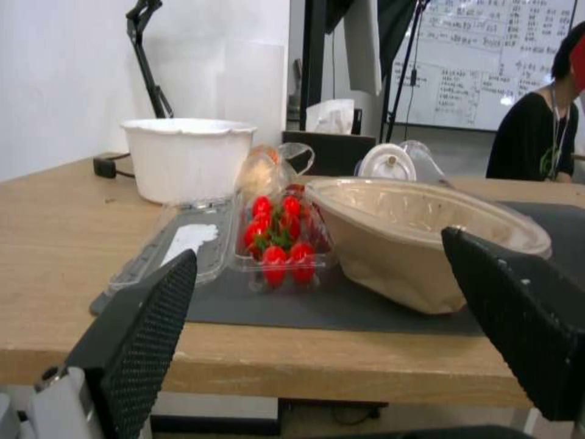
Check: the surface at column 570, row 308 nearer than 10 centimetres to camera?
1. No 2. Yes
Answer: 2.
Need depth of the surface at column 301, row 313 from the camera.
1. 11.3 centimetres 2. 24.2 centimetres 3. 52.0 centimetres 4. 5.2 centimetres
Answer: 2.
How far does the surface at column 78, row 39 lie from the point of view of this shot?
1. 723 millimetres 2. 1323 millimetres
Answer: 1.
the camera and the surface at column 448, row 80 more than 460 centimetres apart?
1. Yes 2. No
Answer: 2.
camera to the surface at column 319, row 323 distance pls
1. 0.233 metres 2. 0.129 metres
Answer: 1.
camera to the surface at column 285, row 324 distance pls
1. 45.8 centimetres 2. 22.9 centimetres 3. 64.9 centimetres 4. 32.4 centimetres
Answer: 2.
